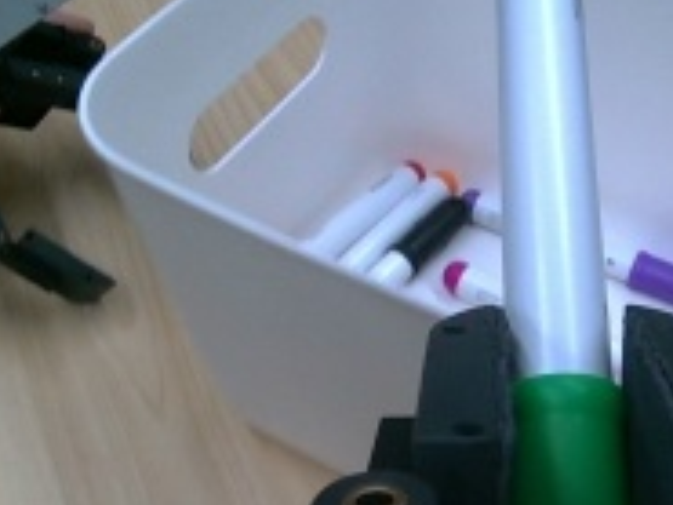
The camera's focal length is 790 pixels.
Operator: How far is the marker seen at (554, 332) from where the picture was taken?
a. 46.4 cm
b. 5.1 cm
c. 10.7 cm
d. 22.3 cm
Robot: c. 10.7 cm
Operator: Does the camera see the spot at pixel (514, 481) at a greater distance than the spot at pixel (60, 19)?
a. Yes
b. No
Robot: b. No
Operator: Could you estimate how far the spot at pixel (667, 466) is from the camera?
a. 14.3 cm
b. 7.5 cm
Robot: b. 7.5 cm
